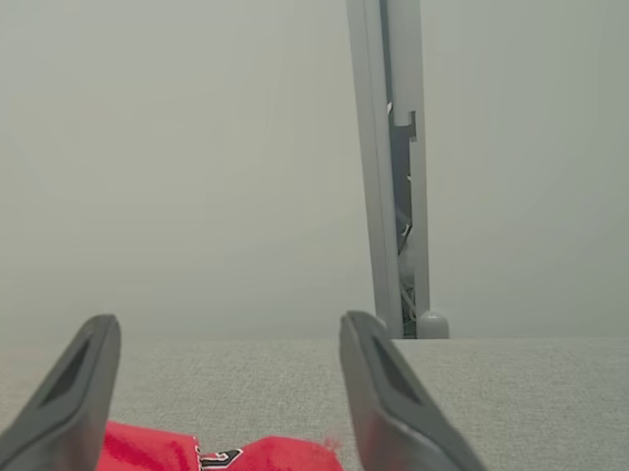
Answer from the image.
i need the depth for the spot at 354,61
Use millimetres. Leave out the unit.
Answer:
644
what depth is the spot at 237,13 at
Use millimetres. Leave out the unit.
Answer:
631
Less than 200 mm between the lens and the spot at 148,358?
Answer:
No
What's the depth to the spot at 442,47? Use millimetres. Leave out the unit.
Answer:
631
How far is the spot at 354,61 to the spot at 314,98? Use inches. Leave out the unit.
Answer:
2.4
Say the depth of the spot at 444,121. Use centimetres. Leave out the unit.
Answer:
66.0
